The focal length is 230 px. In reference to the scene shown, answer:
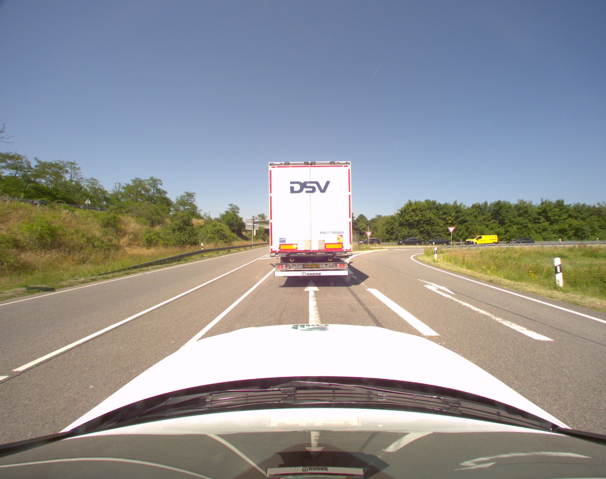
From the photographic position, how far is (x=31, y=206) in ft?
55.6

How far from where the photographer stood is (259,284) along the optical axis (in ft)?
25.6

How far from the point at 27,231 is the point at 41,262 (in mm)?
2717

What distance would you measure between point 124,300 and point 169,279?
322cm

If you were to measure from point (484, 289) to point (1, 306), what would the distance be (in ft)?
42.4

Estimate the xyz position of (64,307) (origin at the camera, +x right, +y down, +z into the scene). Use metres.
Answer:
(-5.84, 1.65, 5.46)

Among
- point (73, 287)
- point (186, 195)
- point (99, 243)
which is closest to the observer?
point (73, 287)

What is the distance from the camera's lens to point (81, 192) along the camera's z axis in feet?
119

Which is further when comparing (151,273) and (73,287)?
(151,273)

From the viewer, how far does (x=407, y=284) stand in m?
7.55

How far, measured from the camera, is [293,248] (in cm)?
708

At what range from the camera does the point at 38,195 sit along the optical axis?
26246 mm

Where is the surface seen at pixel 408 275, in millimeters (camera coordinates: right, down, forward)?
(4195, 1512, 9393)

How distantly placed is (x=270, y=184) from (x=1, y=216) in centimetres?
1815

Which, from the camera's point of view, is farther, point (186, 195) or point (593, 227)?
point (186, 195)

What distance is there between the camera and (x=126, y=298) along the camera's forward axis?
20.9 ft

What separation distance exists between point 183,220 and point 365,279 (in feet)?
108

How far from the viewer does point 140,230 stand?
71.6 ft

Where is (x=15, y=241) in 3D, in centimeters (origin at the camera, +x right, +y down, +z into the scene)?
(-1309, 16, 1016)

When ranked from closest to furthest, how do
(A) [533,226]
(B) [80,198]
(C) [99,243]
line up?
(C) [99,243] < (B) [80,198] < (A) [533,226]

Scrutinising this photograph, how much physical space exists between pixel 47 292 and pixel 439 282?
1274 centimetres

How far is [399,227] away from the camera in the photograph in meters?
53.1

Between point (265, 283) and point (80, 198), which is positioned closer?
point (265, 283)
